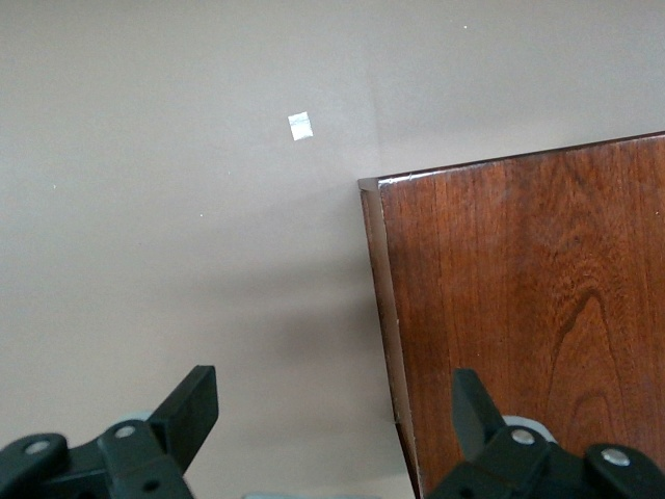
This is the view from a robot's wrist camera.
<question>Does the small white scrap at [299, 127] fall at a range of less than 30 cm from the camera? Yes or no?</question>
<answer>no</answer>
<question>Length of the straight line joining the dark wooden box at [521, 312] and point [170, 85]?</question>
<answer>45.0 cm</answer>
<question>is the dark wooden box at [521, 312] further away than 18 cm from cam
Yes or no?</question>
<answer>yes</answer>
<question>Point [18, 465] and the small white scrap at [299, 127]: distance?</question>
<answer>44.4 cm</answer>
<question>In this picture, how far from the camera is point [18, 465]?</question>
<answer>9.5 cm</answer>
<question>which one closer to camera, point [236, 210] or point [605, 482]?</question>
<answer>point [605, 482]</answer>
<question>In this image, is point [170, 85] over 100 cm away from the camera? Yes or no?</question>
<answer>no</answer>
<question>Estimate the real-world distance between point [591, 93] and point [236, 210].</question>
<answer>46.3 cm</answer>
